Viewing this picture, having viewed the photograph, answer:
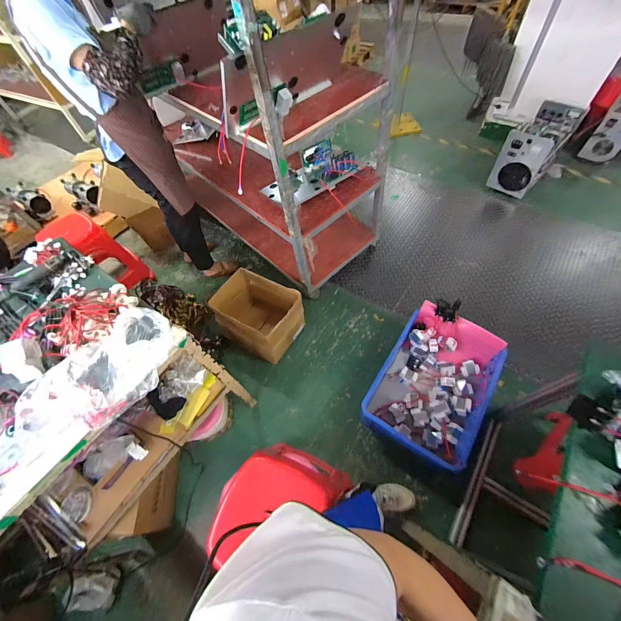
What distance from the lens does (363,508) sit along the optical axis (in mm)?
776

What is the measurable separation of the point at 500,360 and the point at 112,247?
84.81 inches

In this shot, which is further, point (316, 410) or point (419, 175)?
point (419, 175)

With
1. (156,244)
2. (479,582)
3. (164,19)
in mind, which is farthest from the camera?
(156,244)

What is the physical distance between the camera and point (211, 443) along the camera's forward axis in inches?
51.73

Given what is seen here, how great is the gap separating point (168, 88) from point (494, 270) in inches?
76.90

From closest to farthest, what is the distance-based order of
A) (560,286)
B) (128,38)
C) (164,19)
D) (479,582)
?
(479,582), (128,38), (164,19), (560,286)

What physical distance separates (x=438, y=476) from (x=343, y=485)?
434 mm

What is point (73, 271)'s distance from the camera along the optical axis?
967mm

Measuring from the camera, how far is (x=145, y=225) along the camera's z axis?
78.77 inches

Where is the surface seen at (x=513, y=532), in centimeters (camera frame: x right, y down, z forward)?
(71.6, 78.4, 101.4)

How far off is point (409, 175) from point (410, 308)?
1.306m

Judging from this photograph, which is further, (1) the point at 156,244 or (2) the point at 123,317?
(1) the point at 156,244

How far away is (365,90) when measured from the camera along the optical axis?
42.07 inches

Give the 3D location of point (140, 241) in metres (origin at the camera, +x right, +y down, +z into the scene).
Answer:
(-1.296, -0.530, 2.170)

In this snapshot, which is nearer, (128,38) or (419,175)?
(128,38)

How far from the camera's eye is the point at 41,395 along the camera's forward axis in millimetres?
682

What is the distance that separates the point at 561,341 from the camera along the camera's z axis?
1.467 m

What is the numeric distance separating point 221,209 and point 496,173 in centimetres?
195.3

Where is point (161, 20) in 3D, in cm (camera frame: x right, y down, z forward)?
(-59.8, -116.4, 113.5)

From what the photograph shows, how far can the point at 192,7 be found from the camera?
3.754 feet

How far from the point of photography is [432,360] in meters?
1.372

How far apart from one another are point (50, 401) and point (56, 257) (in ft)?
1.752
